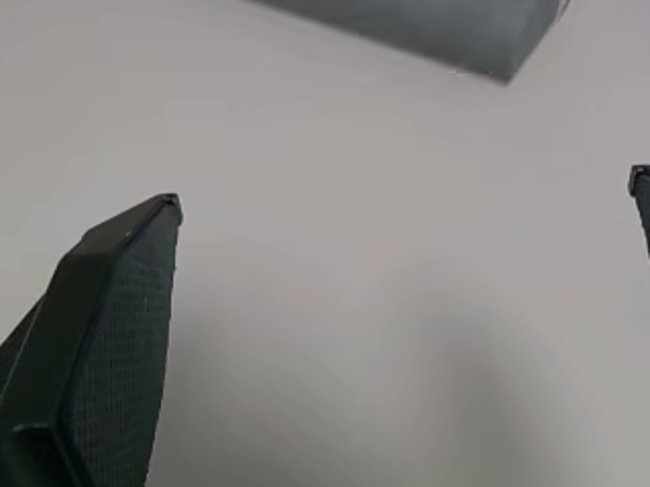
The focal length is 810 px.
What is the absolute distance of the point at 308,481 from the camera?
188 mm

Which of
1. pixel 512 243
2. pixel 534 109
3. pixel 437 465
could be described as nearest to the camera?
pixel 437 465

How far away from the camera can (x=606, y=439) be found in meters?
0.20

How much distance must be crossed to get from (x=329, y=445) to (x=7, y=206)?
122 millimetres

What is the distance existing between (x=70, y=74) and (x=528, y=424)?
0.20 m

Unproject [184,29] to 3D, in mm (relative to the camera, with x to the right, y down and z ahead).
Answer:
(-55, -85, 313)

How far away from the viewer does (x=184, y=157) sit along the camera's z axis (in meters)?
0.26

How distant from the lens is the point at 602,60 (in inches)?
12.34

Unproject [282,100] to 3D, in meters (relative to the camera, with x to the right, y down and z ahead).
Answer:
(-0.015, -0.051, 0.285)

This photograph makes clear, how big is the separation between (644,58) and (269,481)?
231mm

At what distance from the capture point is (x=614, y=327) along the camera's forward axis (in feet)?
0.73

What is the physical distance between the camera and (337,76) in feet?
0.97

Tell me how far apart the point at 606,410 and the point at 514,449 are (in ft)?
0.09

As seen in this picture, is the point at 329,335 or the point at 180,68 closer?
the point at 329,335

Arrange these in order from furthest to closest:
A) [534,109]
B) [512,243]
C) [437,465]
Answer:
1. [534,109]
2. [512,243]
3. [437,465]

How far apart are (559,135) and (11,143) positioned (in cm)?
18.6

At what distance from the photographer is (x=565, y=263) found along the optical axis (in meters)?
0.24

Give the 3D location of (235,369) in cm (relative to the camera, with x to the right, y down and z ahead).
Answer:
(-2.2, 3.2, 20.8)

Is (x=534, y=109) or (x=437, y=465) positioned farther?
(x=534, y=109)

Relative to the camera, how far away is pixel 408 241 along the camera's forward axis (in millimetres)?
241

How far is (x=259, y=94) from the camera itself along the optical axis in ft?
0.94

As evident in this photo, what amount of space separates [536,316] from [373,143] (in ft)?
0.27
